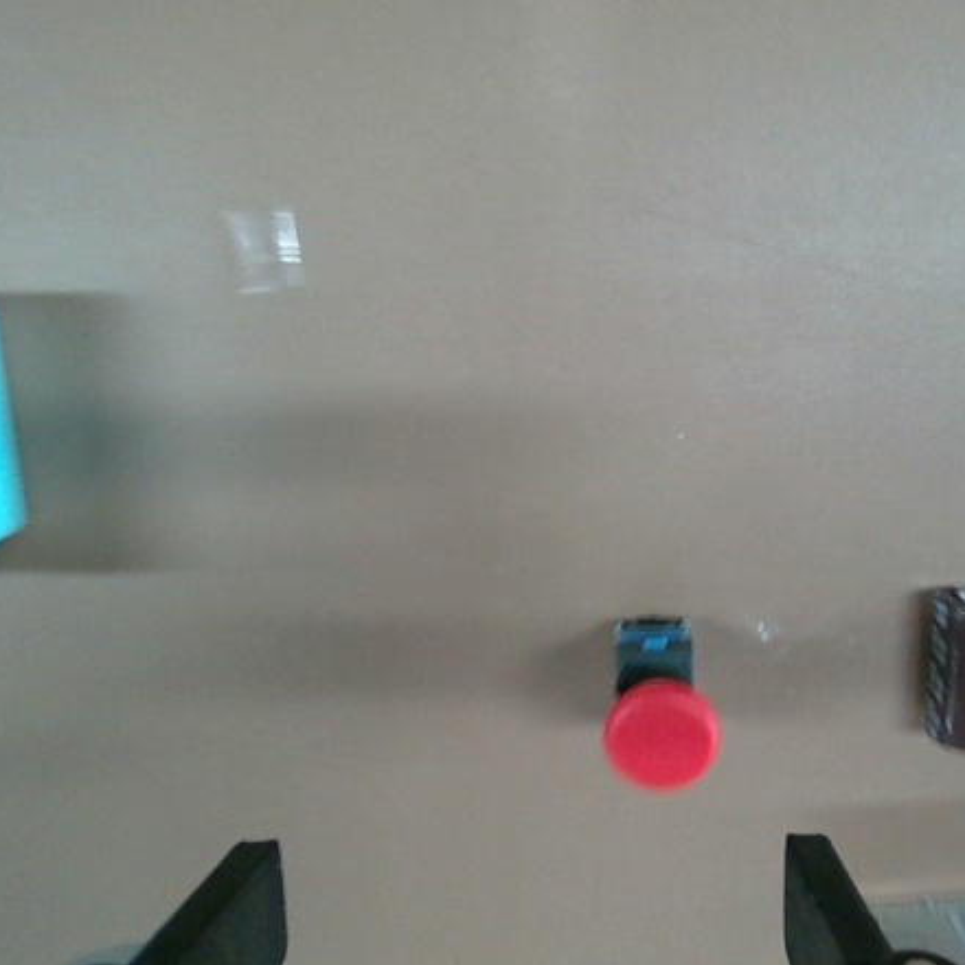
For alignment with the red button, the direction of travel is right.
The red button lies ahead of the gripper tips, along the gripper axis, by 114 millimetres.
